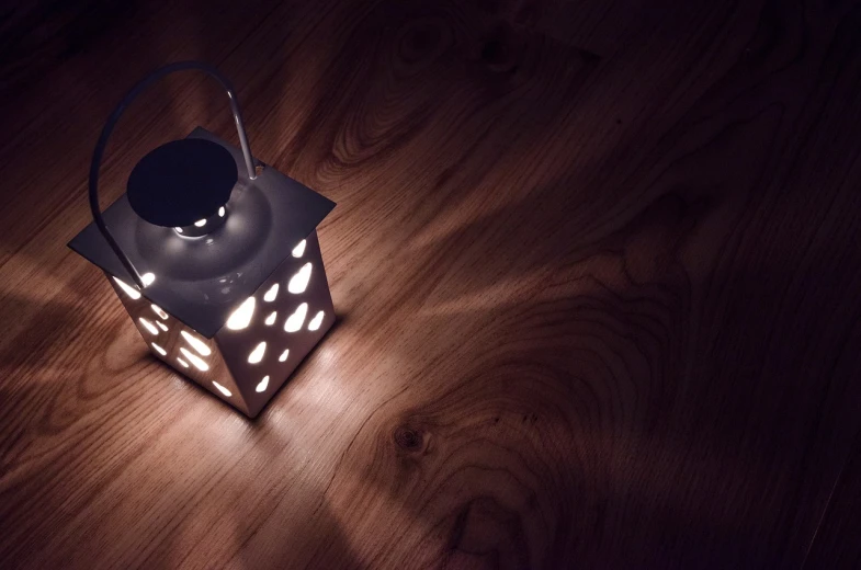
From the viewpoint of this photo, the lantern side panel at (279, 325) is 65.0 centimeters away.
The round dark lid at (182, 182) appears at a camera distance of 55.6 centimeters.
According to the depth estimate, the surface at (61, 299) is 71.6 centimeters from the camera.
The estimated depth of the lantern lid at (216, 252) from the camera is 58.6 centimeters.
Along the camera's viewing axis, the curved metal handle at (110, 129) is 52.6 centimeters out.
